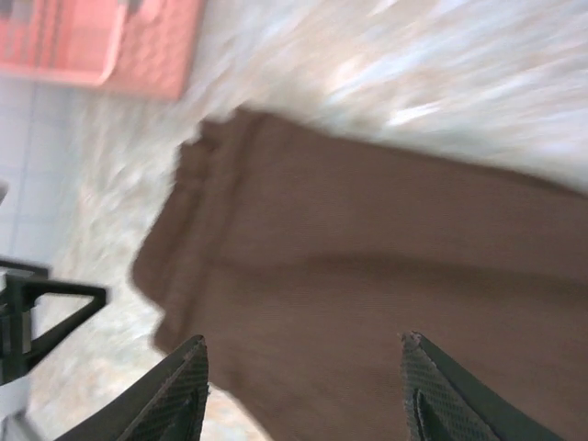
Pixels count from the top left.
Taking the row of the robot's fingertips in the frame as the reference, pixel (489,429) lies below it.
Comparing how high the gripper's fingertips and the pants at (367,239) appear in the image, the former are lower.
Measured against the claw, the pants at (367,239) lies right.
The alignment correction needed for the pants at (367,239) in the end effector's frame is 4.4 cm right and 4.1 cm down.
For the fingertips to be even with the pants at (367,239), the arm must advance 13.9 cm.
